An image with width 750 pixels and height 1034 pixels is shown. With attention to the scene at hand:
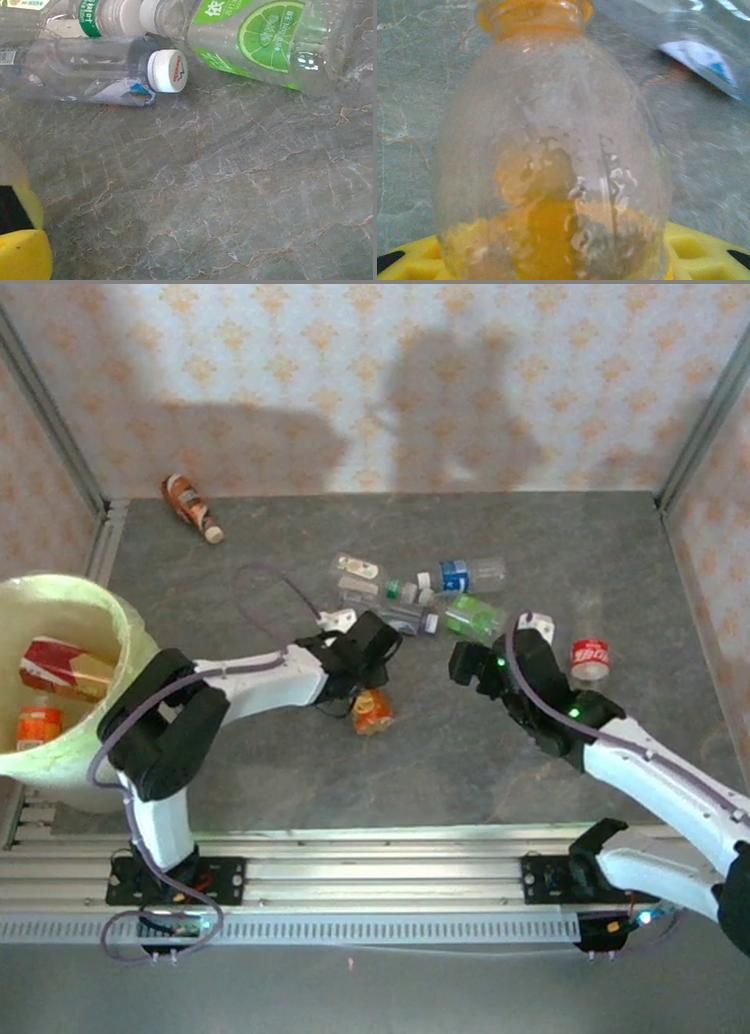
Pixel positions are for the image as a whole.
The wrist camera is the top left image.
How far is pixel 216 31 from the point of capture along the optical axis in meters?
0.226

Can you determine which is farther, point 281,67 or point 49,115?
point 49,115

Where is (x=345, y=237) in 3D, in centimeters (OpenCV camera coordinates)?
(9.5, 5.8, 20.6)

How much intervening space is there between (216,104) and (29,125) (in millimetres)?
194

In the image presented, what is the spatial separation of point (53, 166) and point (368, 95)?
26.4 centimetres

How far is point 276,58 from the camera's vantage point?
208 mm

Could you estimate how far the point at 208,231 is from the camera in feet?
0.803

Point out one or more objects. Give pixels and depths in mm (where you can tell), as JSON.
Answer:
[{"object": "green-banded bottle", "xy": [58, 2], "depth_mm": 309}, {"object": "lime-labelled bottle", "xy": [265, 37], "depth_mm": 208}, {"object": "white-capped clear bottle", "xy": [85, 70]}]

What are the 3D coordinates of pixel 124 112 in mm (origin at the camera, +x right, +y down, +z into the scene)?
(-53, -25, 311)

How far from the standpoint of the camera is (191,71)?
0.964 feet

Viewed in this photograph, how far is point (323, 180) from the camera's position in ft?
0.725

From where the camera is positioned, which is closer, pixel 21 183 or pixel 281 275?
pixel 281 275

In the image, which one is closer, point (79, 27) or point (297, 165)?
point (297, 165)

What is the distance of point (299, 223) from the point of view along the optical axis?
0.722 feet

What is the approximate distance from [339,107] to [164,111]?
137mm

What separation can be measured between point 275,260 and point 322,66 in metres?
0.123

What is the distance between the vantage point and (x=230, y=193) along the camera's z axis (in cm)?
24.6

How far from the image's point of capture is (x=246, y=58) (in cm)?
22.1
